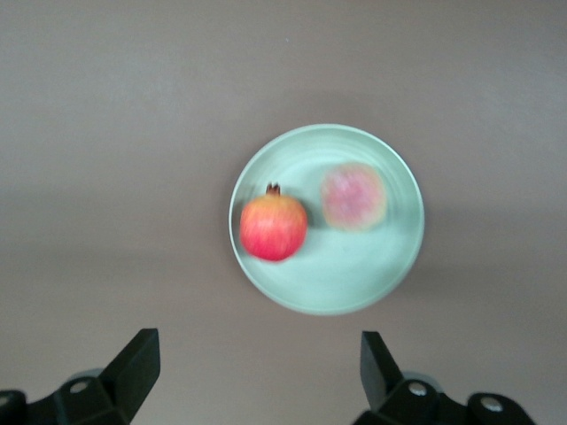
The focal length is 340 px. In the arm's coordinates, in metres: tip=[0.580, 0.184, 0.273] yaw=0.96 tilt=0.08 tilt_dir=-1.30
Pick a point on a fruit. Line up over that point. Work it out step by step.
Fruit: pixel (275, 217)
Going straight down, the gripper lands at: (282, 240)
Gap right in the picture ≈ -0.007 m
Gap up in the picture ≈ 0.024 m
Picture right, in the arm's axes = (cos(yaw), sin(yaw)) = (cos(0.96), sin(0.96)) = (0.574, 0.819)
Picture up, in the arm's axes = (-sin(yaw), cos(yaw)) = (-0.819, 0.574)
Move = gap right · picture right + gap up · picture up = -0.007 · (0.574, 0.819) + 0.024 · (-0.819, 0.574) = (-0.024, 0.008) m
Goal = tip + move = (0.580, 0.184) + (-0.024, 0.008) = (0.556, 0.192) m
Length of the move = √((-0.024)² + 0.008²) = 0.025 m
Lined up to begin with (within 0.02 m)? 0.025 ≥ 0.02, so no
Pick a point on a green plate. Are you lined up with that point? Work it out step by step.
Green plate: pixel (341, 272)
Going straight down, the gripper lands at: (282, 240)
Gap right in the picture ≈ 0.070 m
Gap up in the picture ≈ -0.061 m
Picture right, in the arm's axes = (cos(yaw), sin(yaw)) = (cos(0.96), sin(0.96)) = (0.574, 0.819)
Picture up, in the arm's axes = (-sin(yaw), cos(yaw)) = (-0.819, 0.574)
Move = gap right · picture right + gap up · picture up = 0.070 · (0.574, 0.819) + (-0.061) · (-0.819, 0.574) = (0.090, 0.022) m
Goal = tip + move = (0.580, 0.184) + (0.090, 0.022) = (0.670, 0.206) m
Length of the move = √(0.090² + 0.022²) = 0.093 m
Lined up (within 0.02 m)? 0.093 ≥ 0.02, so no
